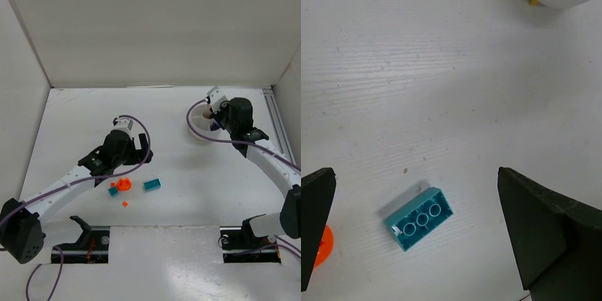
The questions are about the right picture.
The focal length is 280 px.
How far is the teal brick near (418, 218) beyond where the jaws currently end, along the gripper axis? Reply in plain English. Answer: To be level with the teal brick near (418, 218), the gripper must still advance 36 millimetres.
